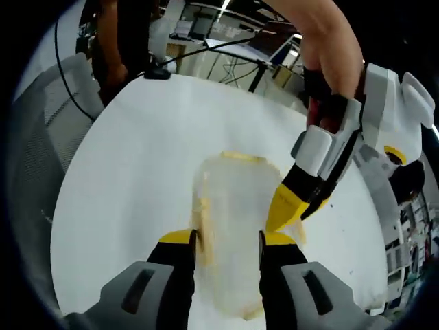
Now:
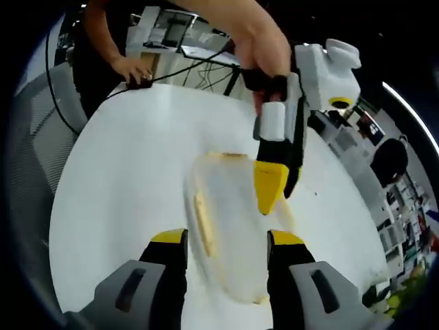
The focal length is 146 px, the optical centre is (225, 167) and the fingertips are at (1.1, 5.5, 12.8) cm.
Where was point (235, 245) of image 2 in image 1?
[235, 255]
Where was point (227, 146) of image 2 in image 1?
[246, 147]
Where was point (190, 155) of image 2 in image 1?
[205, 154]
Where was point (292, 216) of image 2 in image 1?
[304, 235]
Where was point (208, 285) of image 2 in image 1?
[201, 295]
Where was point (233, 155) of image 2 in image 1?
[251, 158]
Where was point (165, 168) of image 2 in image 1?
[177, 165]
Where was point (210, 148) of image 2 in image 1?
[227, 147]
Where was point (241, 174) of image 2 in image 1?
[256, 180]
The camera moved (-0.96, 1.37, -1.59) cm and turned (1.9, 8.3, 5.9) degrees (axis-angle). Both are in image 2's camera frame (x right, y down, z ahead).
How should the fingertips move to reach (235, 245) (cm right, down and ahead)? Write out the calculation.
Same point in image 1: (235, 255)
Lens distortion: too large to triangulate
Depth ≈ 18.8 cm
Right of the camera ≈ 1.5 cm
Down from the camera ≈ 11.2 cm
Offset = (right, down, depth) - fingertips = (1.5, 11.2, 18.8) - (1.1, 5.5, 12.8) = (0.4, 5.7, 6.0) cm
If I closed now, would that point be between the fingertips? no
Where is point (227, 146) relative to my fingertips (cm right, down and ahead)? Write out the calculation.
Same point in image 1: (246, 147)
Lens distortion: small
With the camera's turn undone = (246, 147) rotated by (-1.9, -8.3, -5.9) degrees = (223, 151)
Shift in y = 151 - 146 = 5 px, too small to triangulate
Depth ≈ 33.5 cm
Right of the camera = (x - centre x) · depth / focal length = (227 - 225) · 33.5 / 146 = 0.5 cm
Down from the camera = (y - centre y) · depth / focal length = (146 - 167) · 33.5 / 146 = -4.8 cm
Offset = (right, down, depth) - fingertips = (0.5, -4.8, 33.5) - (1.1, 5.5, 12.8) = (-0.6, -10.3, 20.7) cm
If I closed now, would that point be between the fingertips? no
